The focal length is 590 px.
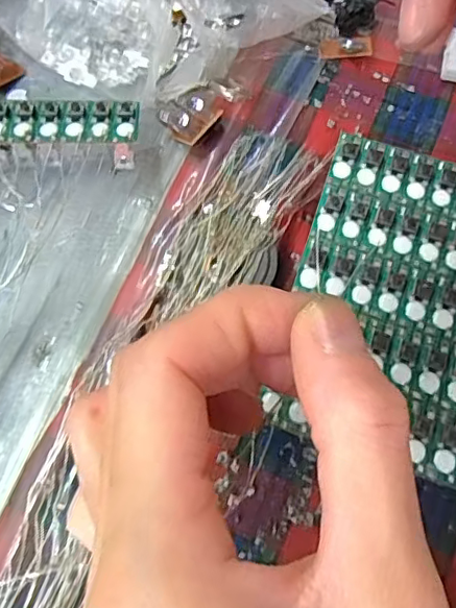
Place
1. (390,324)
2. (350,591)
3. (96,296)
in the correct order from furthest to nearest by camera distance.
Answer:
(96,296)
(390,324)
(350,591)

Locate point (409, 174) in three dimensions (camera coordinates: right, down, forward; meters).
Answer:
(0.068, -0.049, 0.213)

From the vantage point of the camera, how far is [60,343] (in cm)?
23.0

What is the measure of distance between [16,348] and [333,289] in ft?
0.399

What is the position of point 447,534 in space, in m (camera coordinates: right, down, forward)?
(0.072, 0.073, 0.201)

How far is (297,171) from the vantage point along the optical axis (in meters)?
0.216

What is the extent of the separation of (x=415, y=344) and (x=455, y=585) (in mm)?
75

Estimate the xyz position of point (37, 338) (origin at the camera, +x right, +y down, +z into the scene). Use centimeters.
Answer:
(-7.2, 1.2, 23.3)

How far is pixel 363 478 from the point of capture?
0.352ft

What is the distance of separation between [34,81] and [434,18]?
19.2 centimetres

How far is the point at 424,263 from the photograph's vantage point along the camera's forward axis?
0.676ft

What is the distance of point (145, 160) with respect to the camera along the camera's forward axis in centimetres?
24.5

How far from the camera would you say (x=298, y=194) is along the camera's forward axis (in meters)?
0.218

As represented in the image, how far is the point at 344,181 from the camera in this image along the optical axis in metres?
0.214

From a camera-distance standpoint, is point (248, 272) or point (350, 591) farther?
point (248, 272)

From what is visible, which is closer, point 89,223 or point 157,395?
point 157,395

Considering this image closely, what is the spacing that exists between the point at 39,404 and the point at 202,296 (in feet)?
0.235

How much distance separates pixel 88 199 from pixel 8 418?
0.286 ft

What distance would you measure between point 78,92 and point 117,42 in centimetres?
2.9

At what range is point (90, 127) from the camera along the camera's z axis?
0.219 m

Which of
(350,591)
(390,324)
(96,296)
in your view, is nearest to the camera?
(350,591)

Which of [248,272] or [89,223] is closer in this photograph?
[248,272]

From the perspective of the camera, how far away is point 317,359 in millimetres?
115
